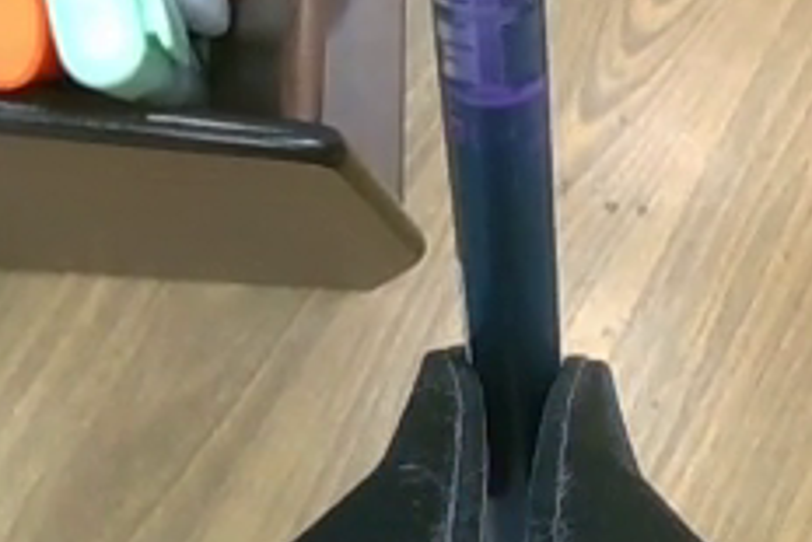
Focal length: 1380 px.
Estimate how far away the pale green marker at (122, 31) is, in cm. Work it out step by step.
Physical size: about 2.1 cm
Edge pixels: (60, 58), (176, 9)
Size in the image = sqrt((176 - 60)^2 + (58 - 9)^2) = 126 px
Distance from the camera = focal length * physical size / size in the image = 1380 * 2.1 / 126 = 23.0 cm
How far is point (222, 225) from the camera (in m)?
0.316
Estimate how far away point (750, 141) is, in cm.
46.4
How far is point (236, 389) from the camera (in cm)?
37.9
